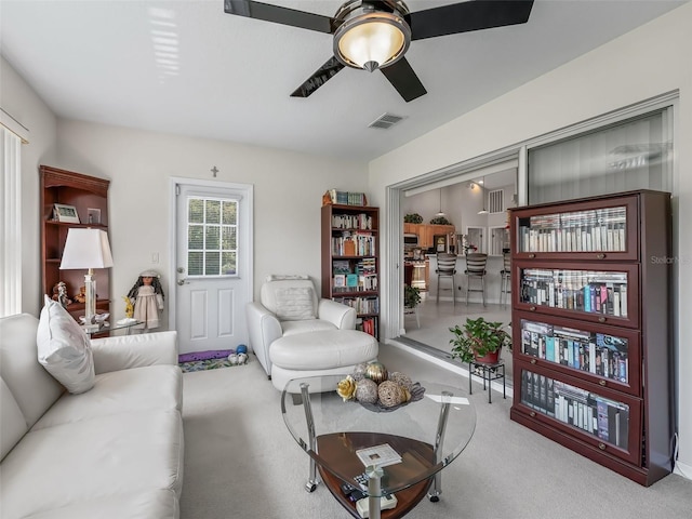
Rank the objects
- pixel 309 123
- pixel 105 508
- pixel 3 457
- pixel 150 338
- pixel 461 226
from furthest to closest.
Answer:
1. pixel 461 226
2. pixel 309 123
3. pixel 150 338
4. pixel 3 457
5. pixel 105 508

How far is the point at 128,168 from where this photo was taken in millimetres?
3408

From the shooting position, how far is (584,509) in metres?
1.50

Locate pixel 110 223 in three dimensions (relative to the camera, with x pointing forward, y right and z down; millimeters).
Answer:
(3342, -2411, -371)

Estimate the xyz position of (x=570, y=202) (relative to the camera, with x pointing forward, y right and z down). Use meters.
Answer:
(2.01, 1.38, -0.35)

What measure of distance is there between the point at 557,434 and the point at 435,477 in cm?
102

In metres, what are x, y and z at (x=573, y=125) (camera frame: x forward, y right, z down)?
(2.25, 1.57, -0.92)

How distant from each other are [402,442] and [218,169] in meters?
3.48

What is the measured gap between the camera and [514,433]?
2.15m

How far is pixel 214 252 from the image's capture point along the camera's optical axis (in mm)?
3881

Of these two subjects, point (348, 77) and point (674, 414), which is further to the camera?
point (348, 77)

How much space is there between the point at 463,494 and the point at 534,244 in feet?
5.24

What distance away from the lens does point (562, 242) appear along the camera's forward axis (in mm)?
2088

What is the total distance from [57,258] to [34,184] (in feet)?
2.26

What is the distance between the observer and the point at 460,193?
29.3ft

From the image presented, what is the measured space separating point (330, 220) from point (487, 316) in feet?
11.2

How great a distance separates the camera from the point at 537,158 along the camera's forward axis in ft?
8.42

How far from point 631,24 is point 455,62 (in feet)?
3.19

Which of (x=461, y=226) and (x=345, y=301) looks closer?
(x=345, y=301)

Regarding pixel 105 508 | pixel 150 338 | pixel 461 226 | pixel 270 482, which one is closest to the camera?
pixel 105 508

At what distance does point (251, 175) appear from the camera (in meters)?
3.97

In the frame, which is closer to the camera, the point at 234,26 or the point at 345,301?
the point at 234,26

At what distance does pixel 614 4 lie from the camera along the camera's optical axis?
1.75 meters
